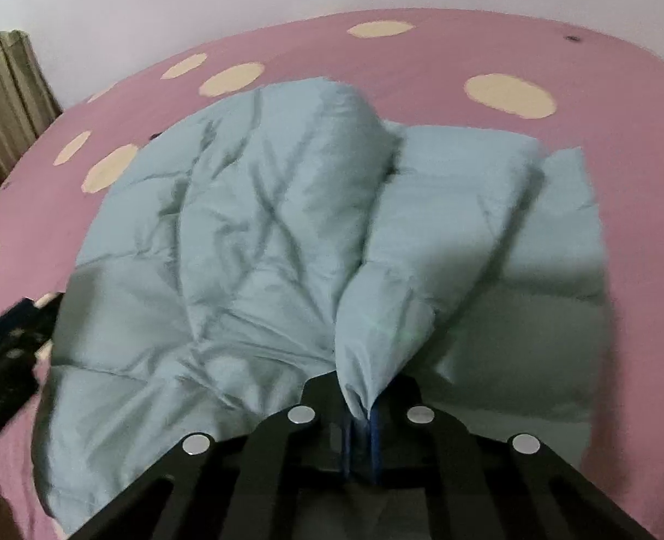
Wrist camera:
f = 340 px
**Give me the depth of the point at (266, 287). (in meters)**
Roughly 0.124 m from the viewpoint.

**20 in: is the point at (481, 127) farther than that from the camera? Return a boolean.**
false

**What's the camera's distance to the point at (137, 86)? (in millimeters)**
The point at (137, 86) sits about 583 mm away.

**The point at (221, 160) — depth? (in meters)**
About 0.150 m.

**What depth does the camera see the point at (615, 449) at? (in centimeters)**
Looks like 11.7 cm.

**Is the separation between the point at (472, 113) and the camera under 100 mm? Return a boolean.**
false

